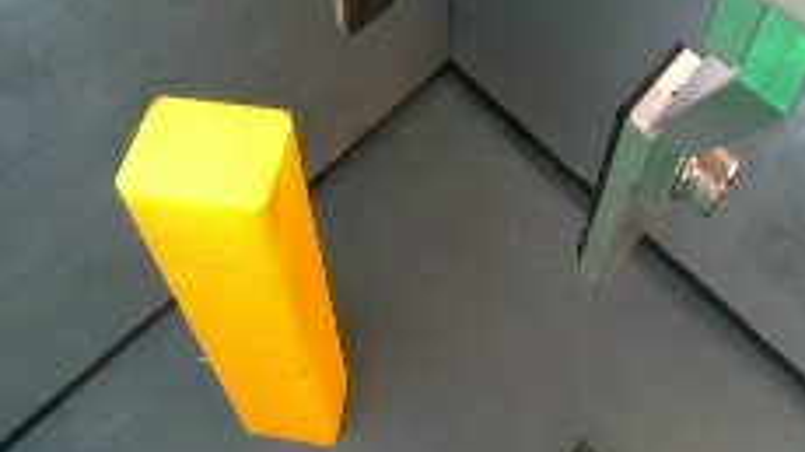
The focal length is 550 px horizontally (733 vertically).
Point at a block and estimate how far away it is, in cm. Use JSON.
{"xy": [215, 194], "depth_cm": 16.7}
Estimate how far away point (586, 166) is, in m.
0.35
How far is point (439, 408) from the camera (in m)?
0.30
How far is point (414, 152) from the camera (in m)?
0.38
